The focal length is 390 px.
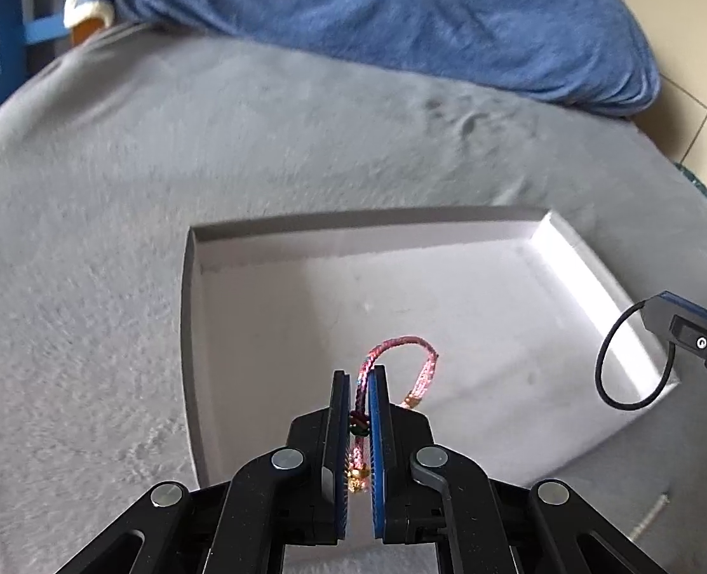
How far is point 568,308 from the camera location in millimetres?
279

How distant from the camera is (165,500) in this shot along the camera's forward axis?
0.207 feet

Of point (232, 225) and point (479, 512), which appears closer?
point (479, 512)

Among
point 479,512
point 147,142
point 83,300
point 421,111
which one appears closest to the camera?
point 479,512

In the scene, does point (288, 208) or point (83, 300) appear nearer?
point (83, 300)

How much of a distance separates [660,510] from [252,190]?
1.303 feet

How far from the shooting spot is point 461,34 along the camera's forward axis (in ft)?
2.175

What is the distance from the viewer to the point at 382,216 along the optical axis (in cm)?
26.3

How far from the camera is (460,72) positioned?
70.0cm

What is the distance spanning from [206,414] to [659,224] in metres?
0.608

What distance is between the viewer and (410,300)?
0.257 meters

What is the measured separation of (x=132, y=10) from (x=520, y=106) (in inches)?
30.98

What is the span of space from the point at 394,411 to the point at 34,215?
1.062 feet

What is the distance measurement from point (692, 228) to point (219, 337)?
2.310 feet

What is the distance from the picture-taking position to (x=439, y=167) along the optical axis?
0.390 m

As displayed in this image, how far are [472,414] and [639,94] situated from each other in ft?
3.070

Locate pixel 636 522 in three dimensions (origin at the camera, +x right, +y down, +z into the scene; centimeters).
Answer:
(17.8, 15.0, 16.4)

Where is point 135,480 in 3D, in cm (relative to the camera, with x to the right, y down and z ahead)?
(-10.5, 9.3, 15.0)

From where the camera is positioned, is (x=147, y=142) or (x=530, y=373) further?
(x=147, y=142)

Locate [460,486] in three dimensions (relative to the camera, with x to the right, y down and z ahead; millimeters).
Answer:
(21, 40, 68)

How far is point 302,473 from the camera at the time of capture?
0.247 ft

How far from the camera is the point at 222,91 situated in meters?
0.441

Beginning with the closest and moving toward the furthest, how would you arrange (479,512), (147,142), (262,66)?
(479,512) → (147,142) → (262,66)
